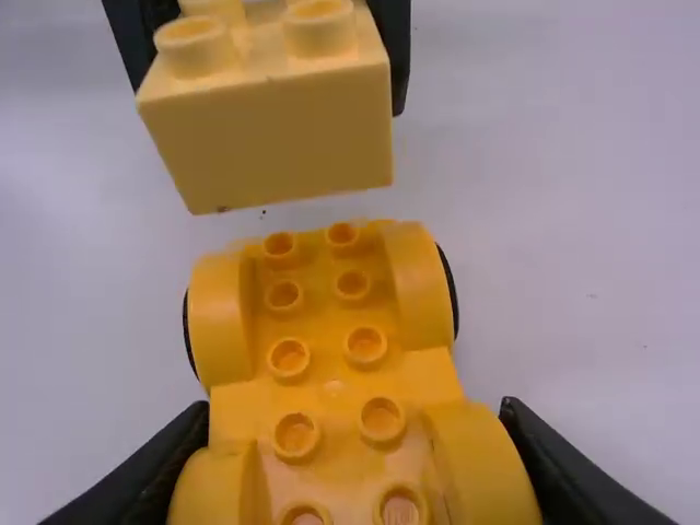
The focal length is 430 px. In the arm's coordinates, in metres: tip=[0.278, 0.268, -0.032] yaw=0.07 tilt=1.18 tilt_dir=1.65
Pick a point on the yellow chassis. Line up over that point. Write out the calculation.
Yellow chassis: pixel (334, 373)
Spot straight below the gripper: (354, 424)
Gap right in the image ≈ -0.003 m
Gap up in the image ≈ 0.004 m
Image right, in the arm's axes = (cos(yaw), sin(yaw)) = (cos(0.07), sin(0.07)) = (0.998, 0.070)
Image up, in the arm's axes = (-sin(yaw), cos(yaw)) = (-0.070, 0.998)
Move = gap right × image right + gap up × image up = -0.003 × (0.998, 0.070) + 0.004 × (-0.070, 0.998) = (-0.003, 0.004) m
Target = tip + move = (0.278, 0.268) + (-0.003, 0.004) = (0.275, 0.272) m
Length of the move = √((-0.003)² + 0.004²) = 0.005 m
Lined up already (within 0.02 m)? 0.005 < 0.02, so yes
